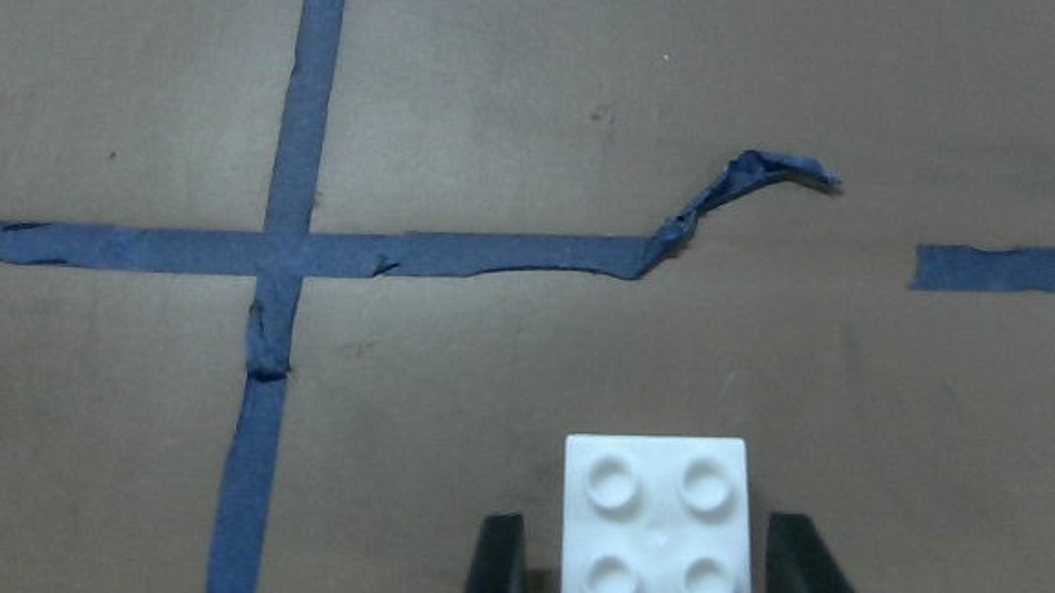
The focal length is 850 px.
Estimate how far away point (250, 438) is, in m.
0.172
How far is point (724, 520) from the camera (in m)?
0.145
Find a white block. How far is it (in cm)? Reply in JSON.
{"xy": [654, 506], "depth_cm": 14.6}
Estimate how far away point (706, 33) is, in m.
0.203
